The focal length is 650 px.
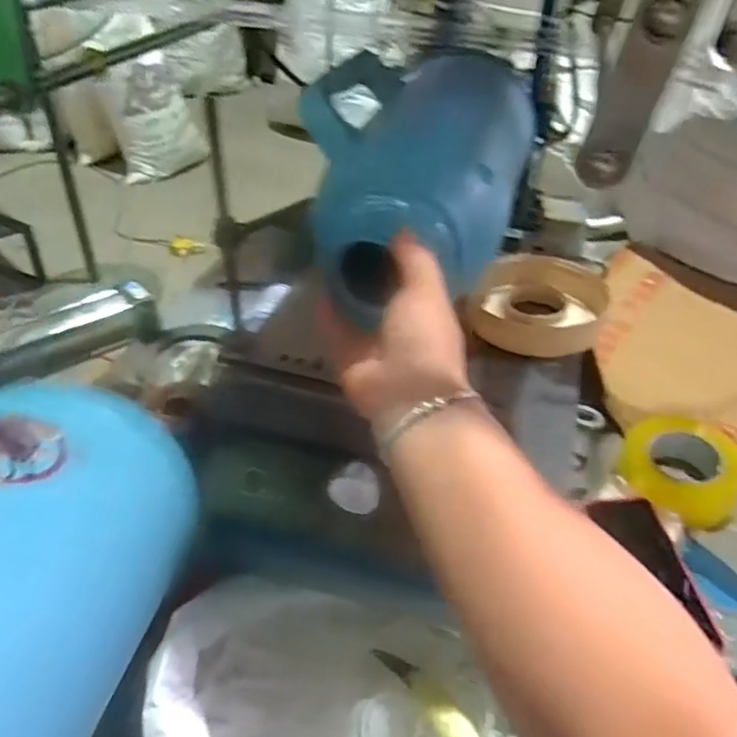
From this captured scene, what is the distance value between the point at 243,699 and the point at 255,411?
0.313 meters

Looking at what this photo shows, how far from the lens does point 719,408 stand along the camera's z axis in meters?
0.850

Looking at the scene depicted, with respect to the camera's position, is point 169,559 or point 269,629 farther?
point 269,629

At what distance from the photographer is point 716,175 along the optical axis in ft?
3.580

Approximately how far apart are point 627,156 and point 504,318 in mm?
408

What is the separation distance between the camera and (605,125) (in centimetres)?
32.8

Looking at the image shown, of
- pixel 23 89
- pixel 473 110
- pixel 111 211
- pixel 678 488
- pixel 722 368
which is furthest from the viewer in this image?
pixel 111 211

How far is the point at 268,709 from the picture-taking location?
2.295 ft

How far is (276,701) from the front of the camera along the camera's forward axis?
2.310 ft

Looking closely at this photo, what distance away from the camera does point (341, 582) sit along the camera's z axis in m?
0.738

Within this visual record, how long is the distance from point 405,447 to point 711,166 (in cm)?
99.7

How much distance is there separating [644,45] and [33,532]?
13.53 inches

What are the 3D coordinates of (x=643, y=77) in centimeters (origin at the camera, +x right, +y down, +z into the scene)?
(13.1, -13.9, 31.1)

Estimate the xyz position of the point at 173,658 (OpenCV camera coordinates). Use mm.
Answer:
(-190, 281, 632)

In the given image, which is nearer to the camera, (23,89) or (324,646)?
(23,89)

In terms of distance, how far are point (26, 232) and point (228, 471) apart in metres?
1.783

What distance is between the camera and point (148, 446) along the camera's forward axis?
35.7cm

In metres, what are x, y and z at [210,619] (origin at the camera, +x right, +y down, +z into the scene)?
(-0.164, 0.260, 0.675)

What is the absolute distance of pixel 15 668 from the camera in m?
0.234

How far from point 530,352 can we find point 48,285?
6.116 ft

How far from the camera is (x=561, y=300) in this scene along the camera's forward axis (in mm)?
727

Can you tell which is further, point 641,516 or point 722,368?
point 722,368

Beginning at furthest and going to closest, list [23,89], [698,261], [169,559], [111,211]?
[111,211] → [698,261] → [23,89] → [169,559]
